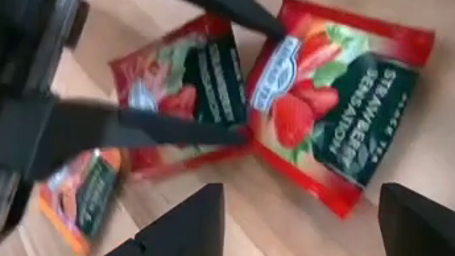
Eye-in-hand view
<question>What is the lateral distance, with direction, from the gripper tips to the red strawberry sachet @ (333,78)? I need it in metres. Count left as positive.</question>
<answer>-0.013</answer>
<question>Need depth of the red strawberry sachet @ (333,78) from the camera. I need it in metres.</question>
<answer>0.157</answer>
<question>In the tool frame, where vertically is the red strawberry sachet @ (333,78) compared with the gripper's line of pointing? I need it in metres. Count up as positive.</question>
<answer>0.017</answer>
